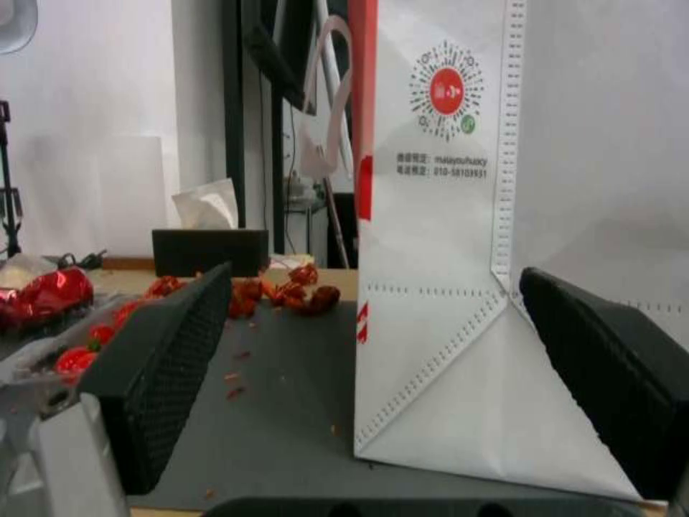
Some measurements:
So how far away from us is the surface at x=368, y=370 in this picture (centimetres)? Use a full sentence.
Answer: Along the camera's viewing axis, the surface at x=368, y=370 is 24.5 centimetres out.
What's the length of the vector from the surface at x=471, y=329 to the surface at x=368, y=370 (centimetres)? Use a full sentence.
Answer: The distance of the surface at x=471, y=329 from the surface at x=368, y=370 is about 7.4 centimetres.
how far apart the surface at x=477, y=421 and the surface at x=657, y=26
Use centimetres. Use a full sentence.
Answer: The distance from the surface at x=477, y=421 to the surface at x=657, y=26 is 20.3 centimetres.
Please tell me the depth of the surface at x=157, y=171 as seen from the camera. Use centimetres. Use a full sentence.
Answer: Looking through the camera, the surface at x=157, y=171 is about 80.2 centimetres away.
